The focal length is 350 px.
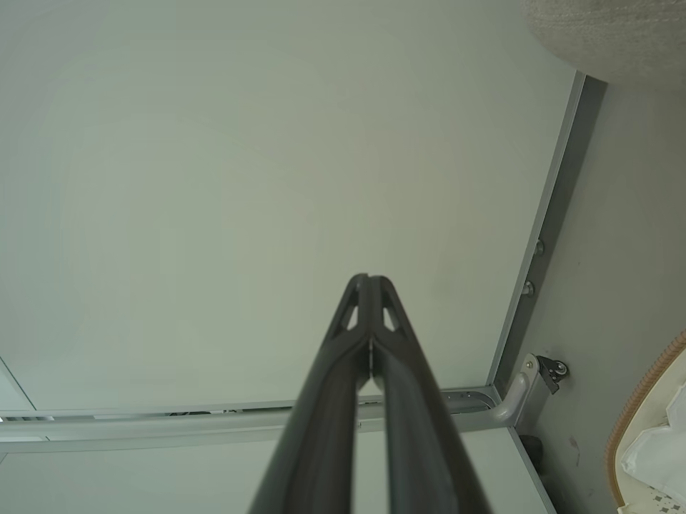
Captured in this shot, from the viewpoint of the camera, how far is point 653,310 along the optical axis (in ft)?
1.626

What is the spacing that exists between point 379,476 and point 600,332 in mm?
510

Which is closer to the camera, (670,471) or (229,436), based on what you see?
(670,471)

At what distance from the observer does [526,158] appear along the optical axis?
61.3cm

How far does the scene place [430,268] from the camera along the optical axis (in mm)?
723

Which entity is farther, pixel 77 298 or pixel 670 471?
pixel 77 298

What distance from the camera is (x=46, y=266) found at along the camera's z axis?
65.9 cm

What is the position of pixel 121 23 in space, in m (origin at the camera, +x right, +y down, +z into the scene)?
(-0.314, -0.331, 0.490)

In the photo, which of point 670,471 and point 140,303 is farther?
point 140,303

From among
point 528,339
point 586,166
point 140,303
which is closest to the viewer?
point 586,166

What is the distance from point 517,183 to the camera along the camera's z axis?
2.088ft

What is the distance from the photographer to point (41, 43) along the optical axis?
1.608ft

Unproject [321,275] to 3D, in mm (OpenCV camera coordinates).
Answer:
(-43, 38, 715)

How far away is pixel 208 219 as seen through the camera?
640 millimetres

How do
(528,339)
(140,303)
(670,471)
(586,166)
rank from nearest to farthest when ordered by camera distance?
1. (670,471)
2. (586,166)
3. (140,303)
4. (528,339)

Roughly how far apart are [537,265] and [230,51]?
29.90 inches

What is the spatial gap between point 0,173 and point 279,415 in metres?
0.726

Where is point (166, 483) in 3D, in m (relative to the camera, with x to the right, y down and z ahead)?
(-0.359, 0.464, 0.712)

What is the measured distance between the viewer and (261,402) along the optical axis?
887mm

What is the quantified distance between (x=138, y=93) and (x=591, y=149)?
30.58 inches

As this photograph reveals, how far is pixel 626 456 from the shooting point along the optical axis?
1.298ft

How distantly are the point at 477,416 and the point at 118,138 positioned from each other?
89.6cm

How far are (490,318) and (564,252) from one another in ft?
0.712
